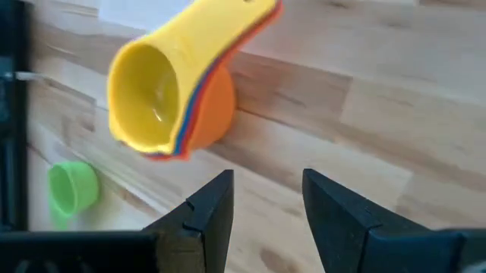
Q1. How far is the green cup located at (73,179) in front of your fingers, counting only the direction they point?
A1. 14.8 cm

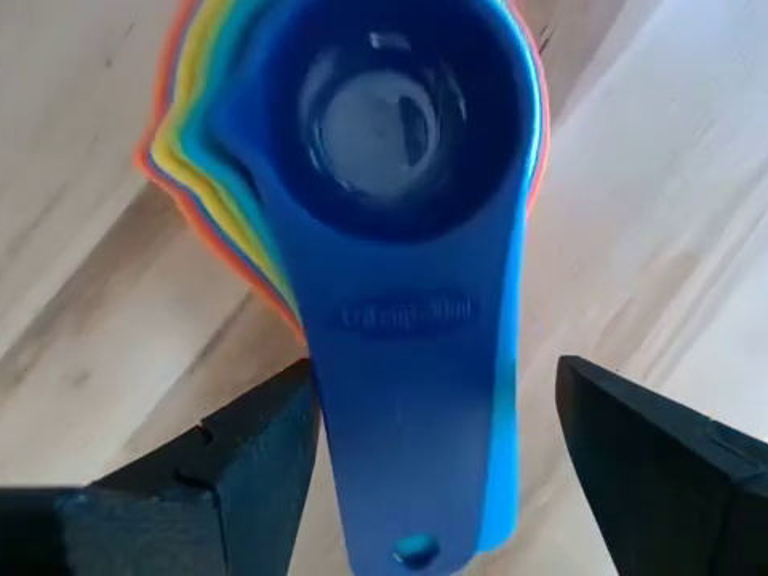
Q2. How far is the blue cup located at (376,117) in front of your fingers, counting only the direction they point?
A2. 1.4 cm

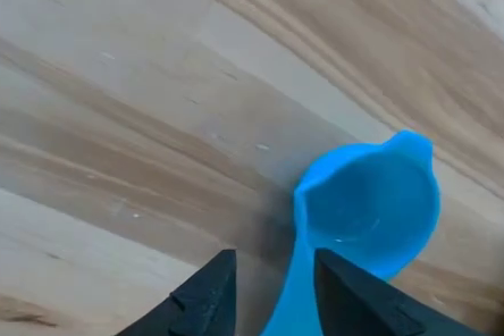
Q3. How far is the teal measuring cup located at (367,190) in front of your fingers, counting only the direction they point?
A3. 6.9 cm

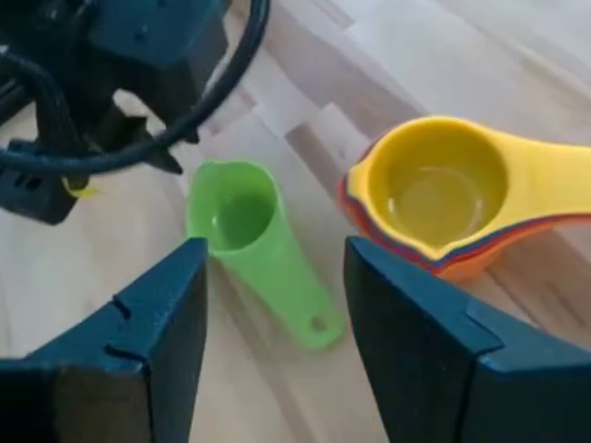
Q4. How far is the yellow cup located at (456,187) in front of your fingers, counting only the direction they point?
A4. 15.4 cm

